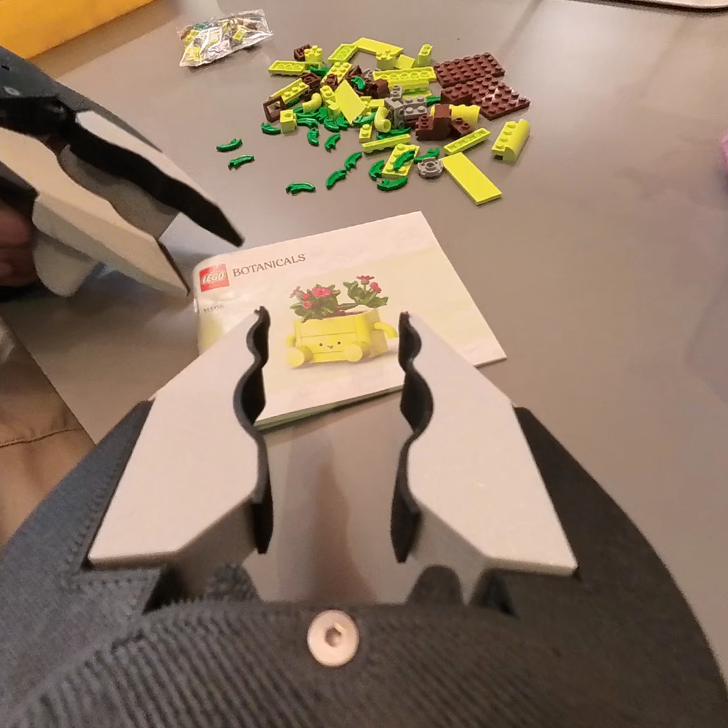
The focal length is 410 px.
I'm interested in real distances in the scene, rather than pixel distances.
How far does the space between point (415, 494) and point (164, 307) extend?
198 millimetres

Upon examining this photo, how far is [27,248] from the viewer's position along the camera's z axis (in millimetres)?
201

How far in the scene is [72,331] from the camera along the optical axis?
0.217 m

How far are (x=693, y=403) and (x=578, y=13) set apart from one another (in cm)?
37.1

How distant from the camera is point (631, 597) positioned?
62 millimetres

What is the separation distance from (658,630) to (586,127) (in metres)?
0.306

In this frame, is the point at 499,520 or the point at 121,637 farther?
the point at 499,520

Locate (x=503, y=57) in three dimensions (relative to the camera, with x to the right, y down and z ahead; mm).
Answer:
(109, -246, 333)

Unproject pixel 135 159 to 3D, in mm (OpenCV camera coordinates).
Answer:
(-120, -106, 204)

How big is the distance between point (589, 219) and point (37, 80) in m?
0.291

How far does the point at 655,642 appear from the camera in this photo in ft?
0.187

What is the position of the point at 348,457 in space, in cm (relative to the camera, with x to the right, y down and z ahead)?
(-0.8, 3.8, 17.2)

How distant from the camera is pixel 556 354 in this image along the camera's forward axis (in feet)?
0.625

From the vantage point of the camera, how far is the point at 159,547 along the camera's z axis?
62 mm

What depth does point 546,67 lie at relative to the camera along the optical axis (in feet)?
1.046

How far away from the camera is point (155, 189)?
21.0 cm

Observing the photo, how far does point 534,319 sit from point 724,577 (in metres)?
0.111

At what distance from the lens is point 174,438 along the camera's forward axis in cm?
8.0

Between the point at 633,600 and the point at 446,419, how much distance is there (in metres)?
0.040
